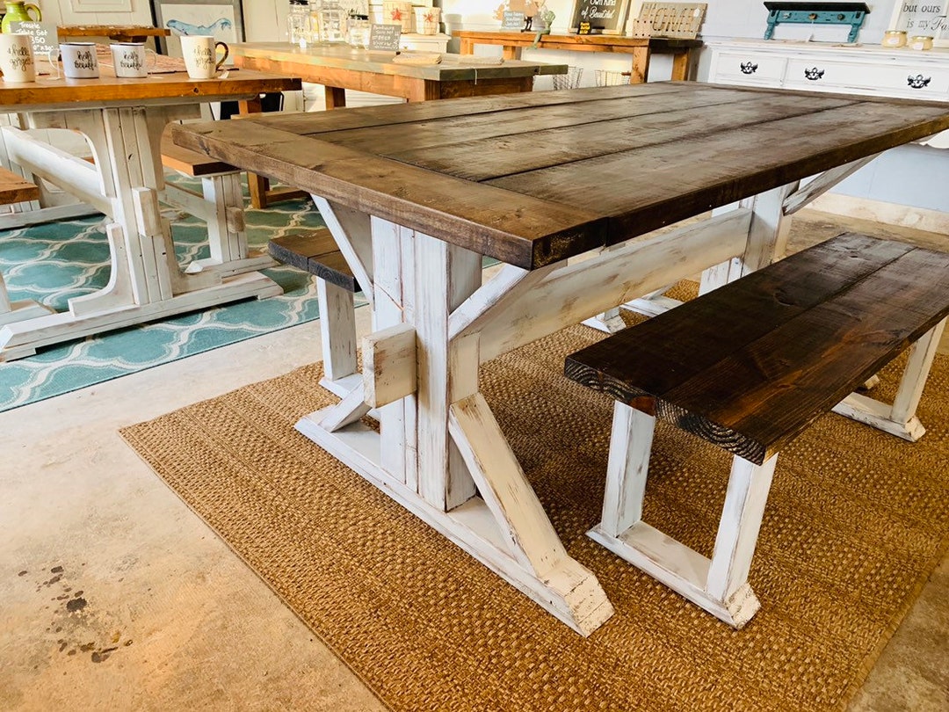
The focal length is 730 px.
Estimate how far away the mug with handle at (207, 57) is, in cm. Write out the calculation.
Edges: (181, 53), (229, 53)
Physical size ≈ 14.4 cm
Size in pixels = 229 - 181 = 48 px
Depth = focal length × physical size / size in pixels = 730 × 14.4 / 48 = 219.0 cm
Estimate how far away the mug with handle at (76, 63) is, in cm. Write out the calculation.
Edges: (59, 60), (98, 60)
Physical size ≈ 10.8 cm
Size in pixels = 98 - 59 = 39 px
Depth = focal length × physical size / size in pixels = 730 × 10.8 / 39 = 202.2 cm
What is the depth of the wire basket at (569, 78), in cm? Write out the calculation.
Edges: (552, 78), (581, 78)
Physical size ≈ 19.5 cm
Size in pixels = 581 - 552 = 29 px
Depth = focal length × physical size / size in pixels = 730 × 19.5 / 29 = 490.9 cm
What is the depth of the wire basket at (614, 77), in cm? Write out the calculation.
Edges: (594, 78), (630, 78)
Physical size ≈ 22.8 cm
Size in pixels = 630 - 594 = 36 px
Depth = focal length × physical size / size in pixels = 730 × 22.8 / 36 = 462.3 cm
